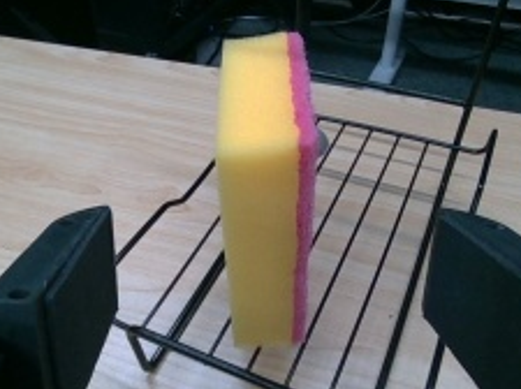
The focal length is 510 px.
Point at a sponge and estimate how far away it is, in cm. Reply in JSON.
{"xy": [267, 128], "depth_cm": 14.8}
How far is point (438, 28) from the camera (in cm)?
175.6
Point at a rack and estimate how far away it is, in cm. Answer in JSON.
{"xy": [385, 167], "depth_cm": 33.8}
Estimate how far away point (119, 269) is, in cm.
30.2
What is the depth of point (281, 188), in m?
0.153
